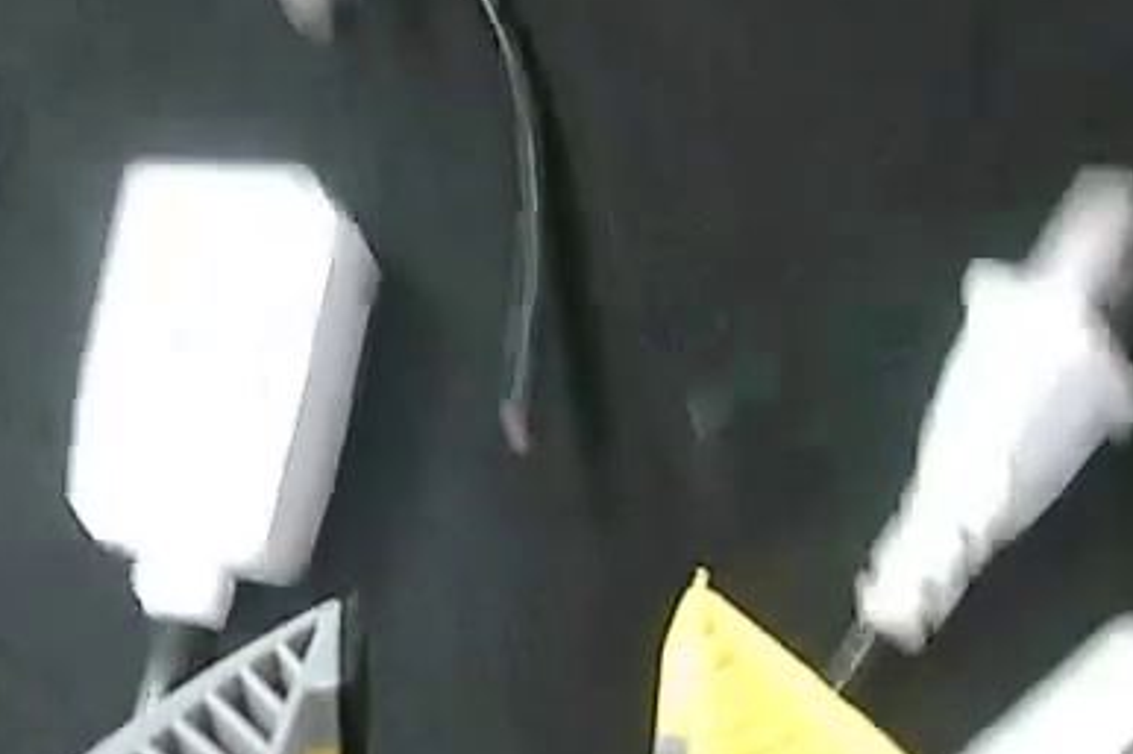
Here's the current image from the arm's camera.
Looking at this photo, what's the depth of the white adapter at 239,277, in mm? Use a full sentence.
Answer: The white adapter at 239,277 has a depth from the camera of 172 mm.
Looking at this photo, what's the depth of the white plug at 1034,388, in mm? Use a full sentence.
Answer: The white plug at 1034,388 has a depth from the camera of 147 mm.
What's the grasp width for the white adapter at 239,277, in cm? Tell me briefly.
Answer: Width-wise, the white adapter at 239,277 comes in at 3.6 cm.
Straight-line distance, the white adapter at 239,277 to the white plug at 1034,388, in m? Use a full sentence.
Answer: The direct distance between the white adapter at 239,277 and the white plug at 1034,388 works out to 0.096 m.
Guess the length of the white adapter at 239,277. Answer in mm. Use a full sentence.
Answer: The estimated length of the white adapter at 239,277 is 61 mm.
